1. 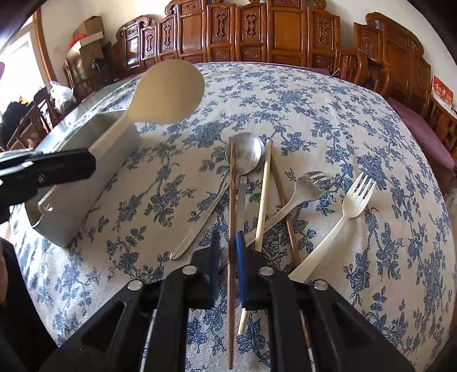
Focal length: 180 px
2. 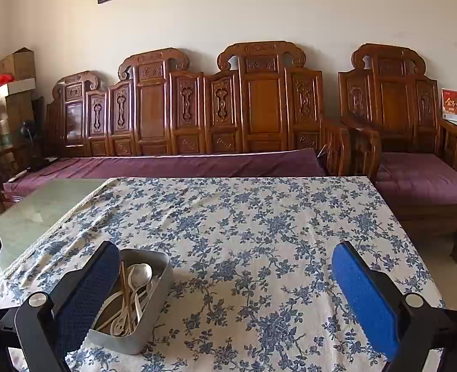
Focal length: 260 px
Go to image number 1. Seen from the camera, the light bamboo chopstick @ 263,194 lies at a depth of 151 mm.
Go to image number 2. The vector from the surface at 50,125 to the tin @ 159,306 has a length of 2051 mm.
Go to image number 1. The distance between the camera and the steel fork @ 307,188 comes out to 145 mm.
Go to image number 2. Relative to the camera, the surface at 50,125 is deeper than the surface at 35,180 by 424 mm.
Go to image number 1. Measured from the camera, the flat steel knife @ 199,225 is 149 mm away.
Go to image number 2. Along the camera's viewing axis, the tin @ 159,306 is 417 mm out.
